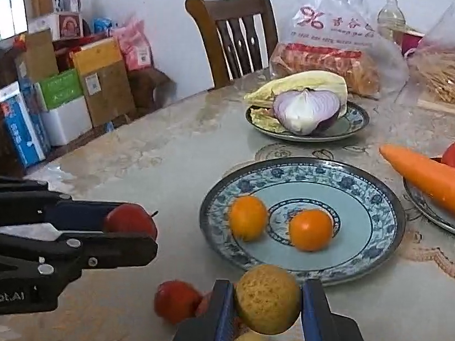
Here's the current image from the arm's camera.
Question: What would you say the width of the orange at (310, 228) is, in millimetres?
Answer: Around 34 mm across.

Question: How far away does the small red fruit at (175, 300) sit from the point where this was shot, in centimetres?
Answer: Roughly 20.1 cm from the viewpoint.

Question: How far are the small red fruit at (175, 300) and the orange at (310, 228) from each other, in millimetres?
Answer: Looks like 112 mm.

